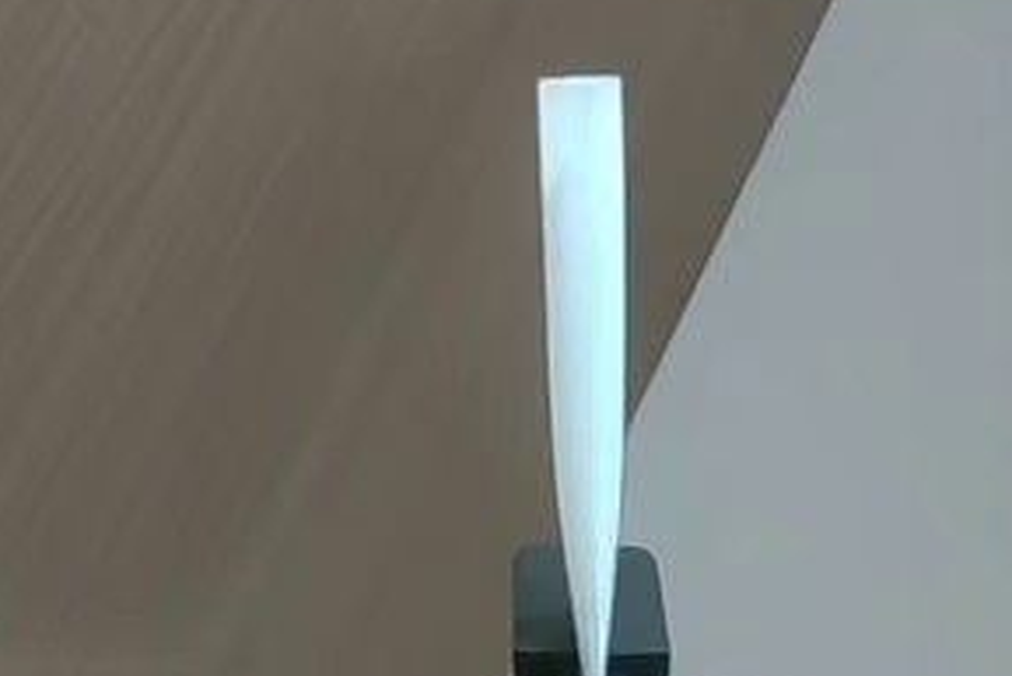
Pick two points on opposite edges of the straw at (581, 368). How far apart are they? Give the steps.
Real size ≈ 6.9 cm
Opposite edges: (581, 75), (581, 667)
Size in pixels = 667 − 75 = 592 px
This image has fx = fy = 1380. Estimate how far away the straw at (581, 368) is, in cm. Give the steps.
Depth = focal length × real size / size in pixels = 1380 × 6.9 / 592 = 16.1 cm
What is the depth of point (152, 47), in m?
0.366
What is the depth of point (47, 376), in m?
0.381
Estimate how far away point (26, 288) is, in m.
0.361
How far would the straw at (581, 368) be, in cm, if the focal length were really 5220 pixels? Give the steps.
Depth = focal length × real size / size in pixels = 5220 × 6.9 / 592 = 60.8 cm
